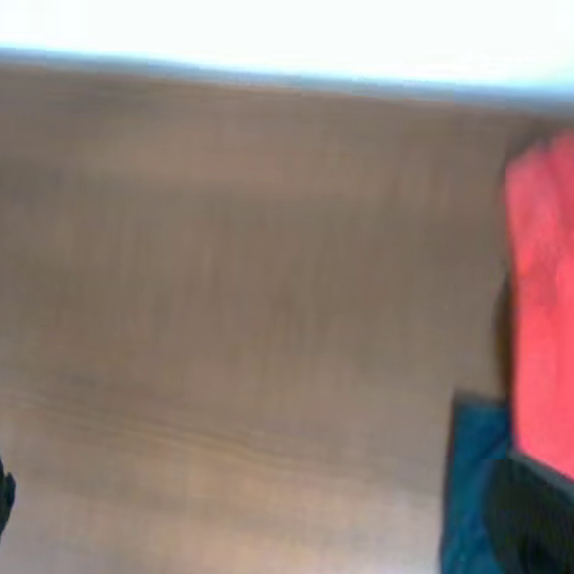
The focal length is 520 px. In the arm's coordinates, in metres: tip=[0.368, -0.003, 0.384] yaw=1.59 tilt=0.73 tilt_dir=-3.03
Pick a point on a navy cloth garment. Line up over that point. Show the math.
Navy cloth garment: at (482, 424)
Going straight down, the gripper lands at: (282, 450)
Error right in the image ≈ 0.175 m
Error up in the image ≈ 0.023 m
Image right, in the arm's axes = (cos(yaw), sin(yaw)) = (cos(1.59), sin(1.59)) = (-0.019, 1.000)
Image up, in the arm's axes = (-sin(yaw), cos(yaw)) = (-1.000, -0.019)
Move = error right × image right + error up × image up = 0.175 × (-0.019, 1.000) + 0.023 × (-1.000, -0.019) = (-0.026, 0.175) m
Goal = tip + move = (0.368, -0.003) + (-0.026, 0.175) = (0.342, 0.172) m
Length of the move = √((-0.026)² + 0.175²) = 0.177 m
Already lined up (within 0.02 m)? 0.177 ≥ 0.02, so no
